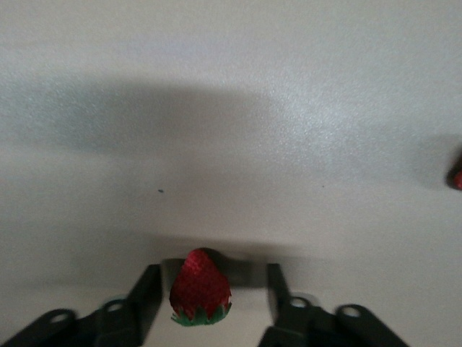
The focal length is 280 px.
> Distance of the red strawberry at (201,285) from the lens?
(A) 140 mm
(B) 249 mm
(A) 140 mm
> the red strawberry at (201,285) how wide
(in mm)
31 mm
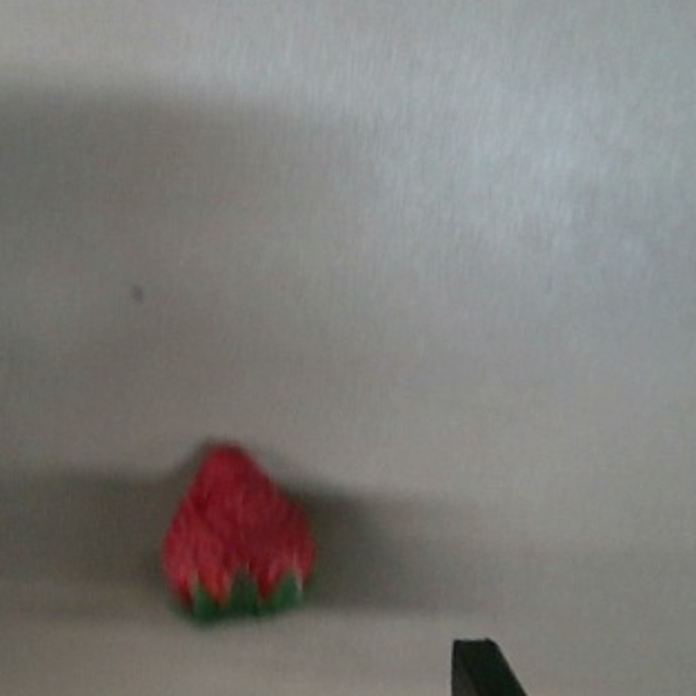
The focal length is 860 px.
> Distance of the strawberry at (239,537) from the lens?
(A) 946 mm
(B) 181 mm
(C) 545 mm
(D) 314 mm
(B) 181 mm
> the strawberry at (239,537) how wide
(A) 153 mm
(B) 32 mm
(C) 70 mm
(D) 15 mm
(B) 32 mm
